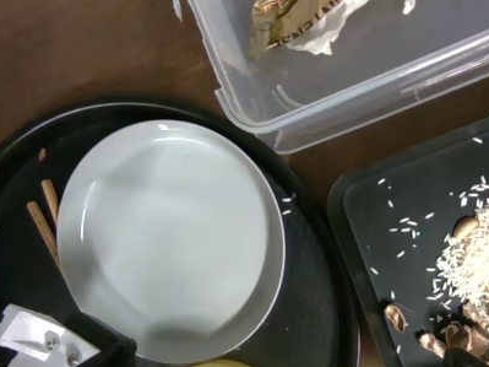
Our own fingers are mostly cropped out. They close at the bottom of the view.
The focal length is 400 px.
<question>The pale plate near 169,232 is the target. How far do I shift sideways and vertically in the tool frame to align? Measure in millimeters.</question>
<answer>94 millimeters left and 71 millimeters down</answer>
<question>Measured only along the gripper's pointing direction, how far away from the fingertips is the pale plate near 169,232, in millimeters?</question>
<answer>214 millimeters</answer>
